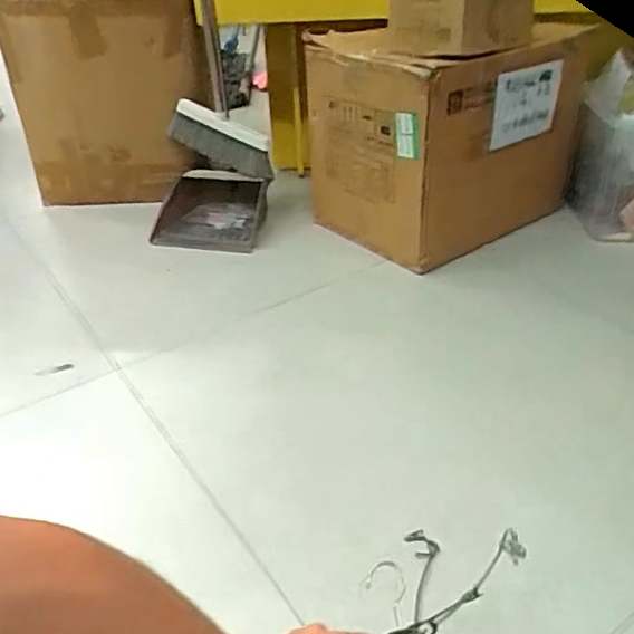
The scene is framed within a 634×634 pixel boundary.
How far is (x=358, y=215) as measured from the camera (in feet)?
4.573

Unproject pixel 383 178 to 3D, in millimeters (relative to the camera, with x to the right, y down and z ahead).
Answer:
(138, -290, 1300)

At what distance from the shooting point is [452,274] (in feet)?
4.298

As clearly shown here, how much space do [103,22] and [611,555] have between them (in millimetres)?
1428

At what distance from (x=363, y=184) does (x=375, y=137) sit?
0.126 meters

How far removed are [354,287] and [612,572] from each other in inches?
28.09

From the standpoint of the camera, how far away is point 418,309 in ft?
3.945

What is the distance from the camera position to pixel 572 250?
136.2cm

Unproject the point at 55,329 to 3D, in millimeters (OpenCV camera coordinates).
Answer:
(-505, 25, 1204)

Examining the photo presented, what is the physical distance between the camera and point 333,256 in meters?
1.389

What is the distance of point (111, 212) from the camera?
1634mm

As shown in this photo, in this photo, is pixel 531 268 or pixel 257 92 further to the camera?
pixel 257 92

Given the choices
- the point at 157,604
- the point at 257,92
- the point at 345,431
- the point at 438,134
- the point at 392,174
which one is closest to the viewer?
the point at 157,604

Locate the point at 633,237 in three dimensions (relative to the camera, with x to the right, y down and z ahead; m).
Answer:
(0.717, -0.181, 1.414)

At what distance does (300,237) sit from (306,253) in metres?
0.076

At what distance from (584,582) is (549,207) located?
3.236 ft

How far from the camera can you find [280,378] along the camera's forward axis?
1014 millimetres

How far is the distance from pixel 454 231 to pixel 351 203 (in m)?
0.254

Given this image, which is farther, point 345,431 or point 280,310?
point 280,310

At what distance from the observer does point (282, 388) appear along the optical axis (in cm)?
99.0

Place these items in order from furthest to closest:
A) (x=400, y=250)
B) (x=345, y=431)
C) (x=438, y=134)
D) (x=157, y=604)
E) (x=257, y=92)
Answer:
(x=257, y=92) > (x=400, y=250) > (x=438, y=134) > (x=345, y=431) > (x=157, y=604)

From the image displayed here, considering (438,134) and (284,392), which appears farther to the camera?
(438,134)

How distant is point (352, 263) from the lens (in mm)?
1368
